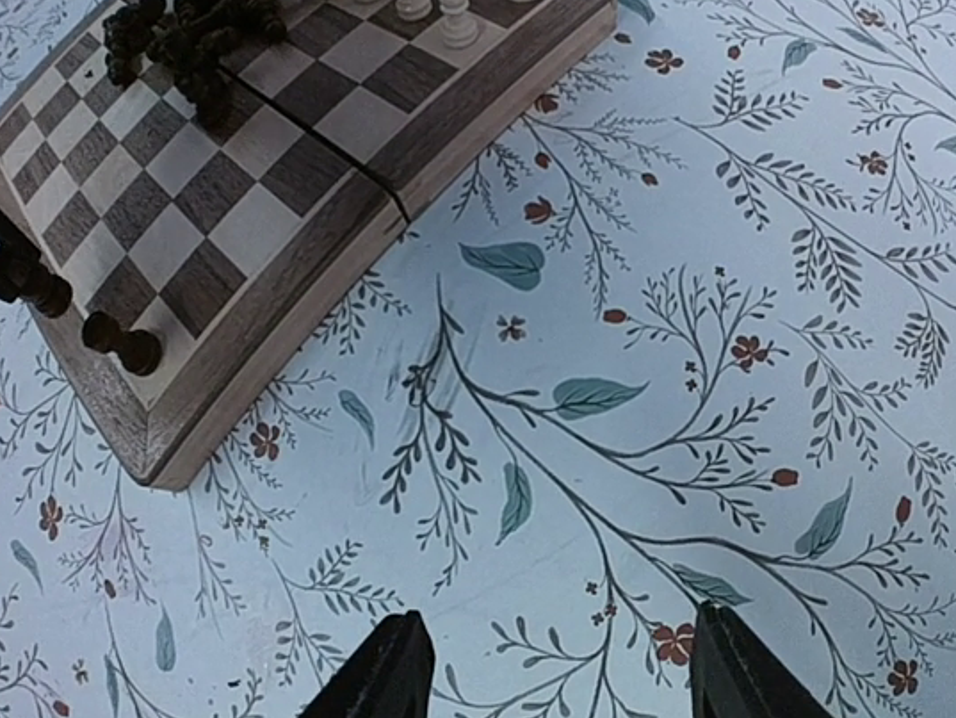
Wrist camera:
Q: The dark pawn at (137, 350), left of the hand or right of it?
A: left
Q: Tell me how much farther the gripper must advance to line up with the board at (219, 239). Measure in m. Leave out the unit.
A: 0.142
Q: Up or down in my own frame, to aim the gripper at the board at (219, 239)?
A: up
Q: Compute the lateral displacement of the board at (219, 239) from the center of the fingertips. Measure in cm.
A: 12.8 to the left
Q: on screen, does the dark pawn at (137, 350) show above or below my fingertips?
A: above
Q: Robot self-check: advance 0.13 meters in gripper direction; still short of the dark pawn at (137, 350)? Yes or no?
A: no
